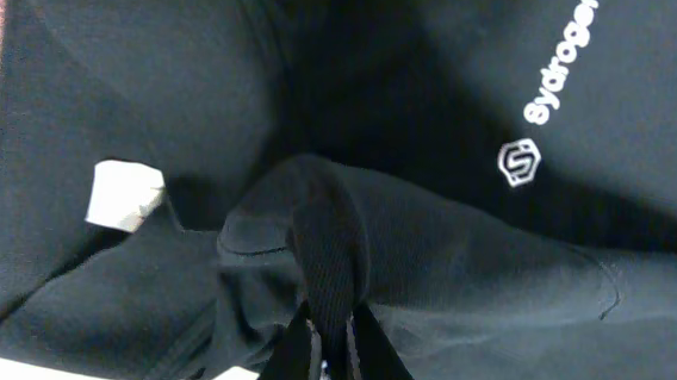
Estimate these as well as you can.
The photo places the white tag at 123,194 at a depth of 0.16 m.
Comparing how far the point at 125,313 and the point at 143,86 are from the camera, the nearer is the point at 143,86.
Between the point at 556,223 and the point at 136,94, the one closer to the camera is the point at 136,94.
Measured from the camera, the point at 235,23 is 0.14 m away.
